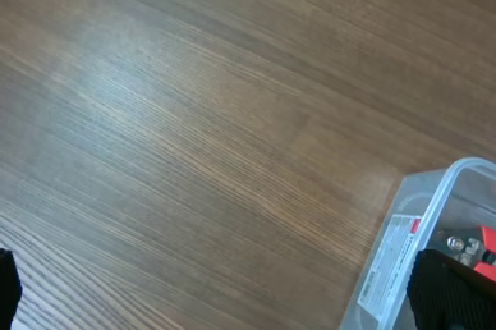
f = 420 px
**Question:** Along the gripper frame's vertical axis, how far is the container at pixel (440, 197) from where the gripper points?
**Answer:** down: 9.8 cm

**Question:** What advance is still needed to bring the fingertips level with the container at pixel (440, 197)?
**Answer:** around 16.0 cm

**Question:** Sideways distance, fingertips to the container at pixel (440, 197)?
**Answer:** right: 15.2 cm

